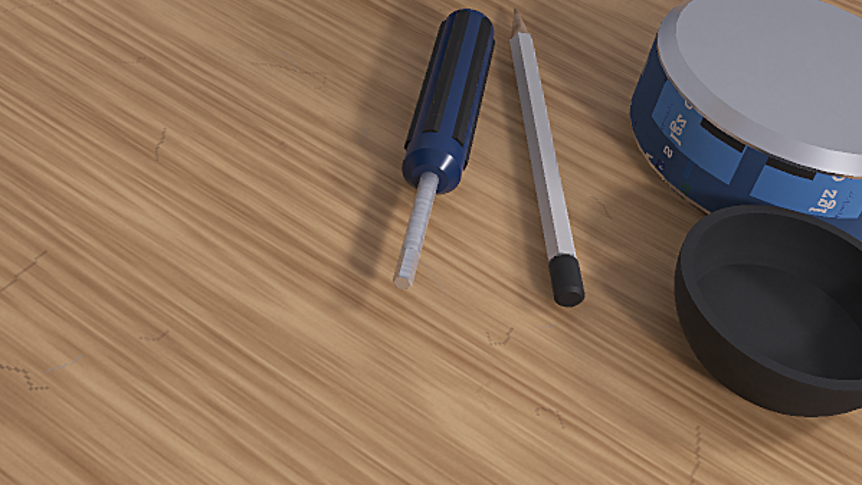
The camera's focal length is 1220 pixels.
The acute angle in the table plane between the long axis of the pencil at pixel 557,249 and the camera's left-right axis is 87°.
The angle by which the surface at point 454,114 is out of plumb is 84°.
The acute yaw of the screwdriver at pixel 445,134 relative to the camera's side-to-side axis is 80°.
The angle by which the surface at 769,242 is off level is 73°.
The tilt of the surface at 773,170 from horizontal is 90°.
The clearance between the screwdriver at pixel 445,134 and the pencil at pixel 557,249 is 7 millimeters.
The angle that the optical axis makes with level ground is 44°.
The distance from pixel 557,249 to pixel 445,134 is 42 millimeters.
